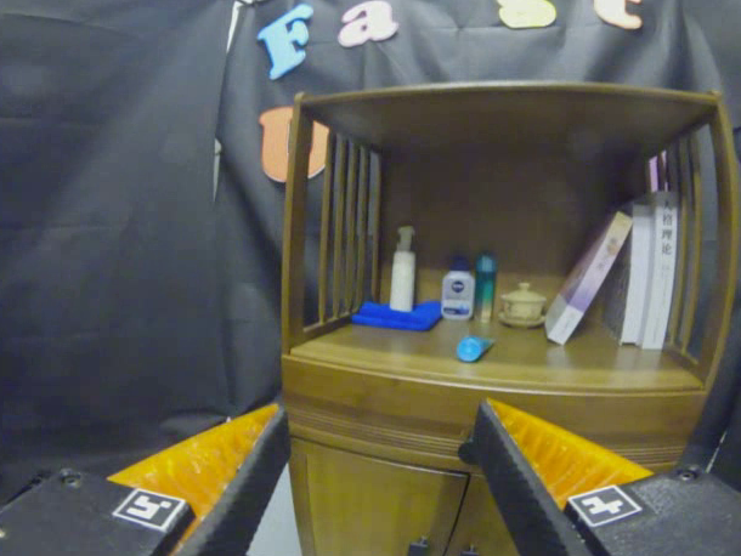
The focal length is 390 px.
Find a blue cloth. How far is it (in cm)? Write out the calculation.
Pixel: (374, 315)
Opposite edges: (352, 317), (439, 316)
Apparent size = sqrt((439 - 352)^2 + (317 - 316)^2) = 87 px
Actual size: about 15.1 cm
Depth = focal length * actual size / apparent size = 390 * 15.1 / 87 = 67.7 cm
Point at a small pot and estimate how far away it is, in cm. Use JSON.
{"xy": [520, 315], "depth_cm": 64.2}
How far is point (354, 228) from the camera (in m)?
0.705
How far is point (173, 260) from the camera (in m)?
1.139
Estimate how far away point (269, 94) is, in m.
1.261
